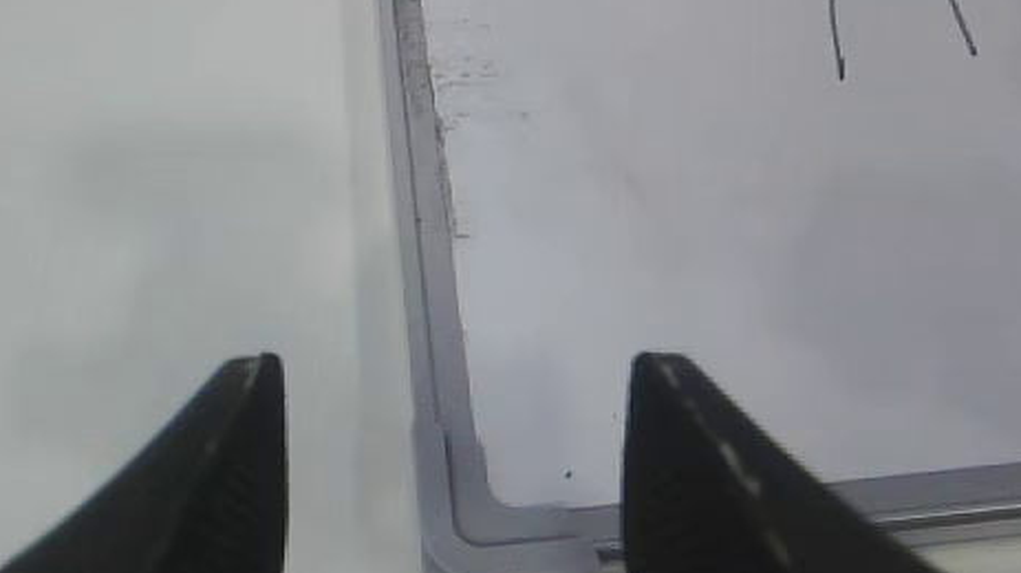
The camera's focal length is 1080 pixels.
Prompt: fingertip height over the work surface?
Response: 19.7 cm.

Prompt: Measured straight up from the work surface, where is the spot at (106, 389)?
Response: 0.0 cm.

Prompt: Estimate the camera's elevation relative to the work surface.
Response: 31.1 cm.

